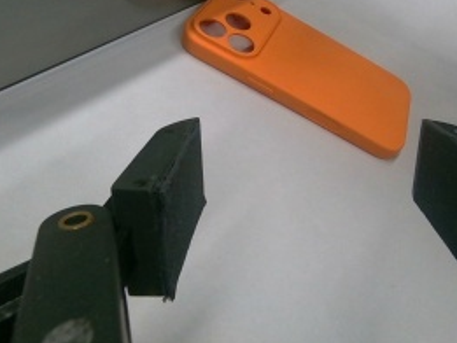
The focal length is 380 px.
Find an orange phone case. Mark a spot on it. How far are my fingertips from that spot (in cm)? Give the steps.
Where the fingertips would meet: pixel (305, 148), depth: about 11.2 cm
Orange phone case: pixel (244, 35), depth: about 23.4 cm
Ahead = object depth - fingertip depth = 23.4 - 11.2 = 12.2 cm
Right of the fingertips: about -2.7 cm
Down from the fingertips: about -6.7 cm
Straight-line distance = sqrt(ahead^2 + right^2 + down^2) = sqrt(12.2^2 + (-2.7)^2 + (-6.7)^2) = 14.2 cm
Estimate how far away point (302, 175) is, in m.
0.207
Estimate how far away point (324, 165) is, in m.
0.217
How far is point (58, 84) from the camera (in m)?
0.183
